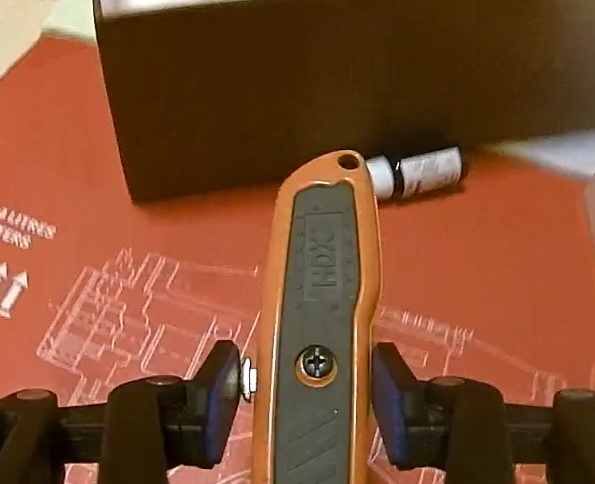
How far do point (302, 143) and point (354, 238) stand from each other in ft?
0.465

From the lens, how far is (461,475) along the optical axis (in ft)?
0.247

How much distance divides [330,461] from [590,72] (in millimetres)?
285

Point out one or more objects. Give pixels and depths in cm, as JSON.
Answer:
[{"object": "red mat", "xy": [130, 214], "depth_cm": 30.0}, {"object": "orange utility knife", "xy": [318, 316], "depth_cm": 15.3}, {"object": "open brown box", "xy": [386, 88], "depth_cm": 28.0}]

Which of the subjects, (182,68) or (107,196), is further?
(107,196)

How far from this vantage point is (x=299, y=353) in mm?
147

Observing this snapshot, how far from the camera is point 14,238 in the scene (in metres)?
0.284

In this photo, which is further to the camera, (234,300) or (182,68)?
(234,300)

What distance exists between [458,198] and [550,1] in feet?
0.396

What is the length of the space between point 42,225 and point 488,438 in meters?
0.264

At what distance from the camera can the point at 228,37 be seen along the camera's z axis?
23.0 centimetres

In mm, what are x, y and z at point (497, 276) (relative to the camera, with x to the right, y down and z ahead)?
(104, 18, 297)

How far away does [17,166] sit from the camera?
31.2 centimetres

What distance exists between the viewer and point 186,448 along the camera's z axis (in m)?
0.104

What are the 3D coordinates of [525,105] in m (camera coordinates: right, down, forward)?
(0.132, -0.078, 0.322)

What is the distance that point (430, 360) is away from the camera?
0.266 metres

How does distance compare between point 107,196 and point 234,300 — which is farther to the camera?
point 107,196

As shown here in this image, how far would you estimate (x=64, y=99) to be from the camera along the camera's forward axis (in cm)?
34.7
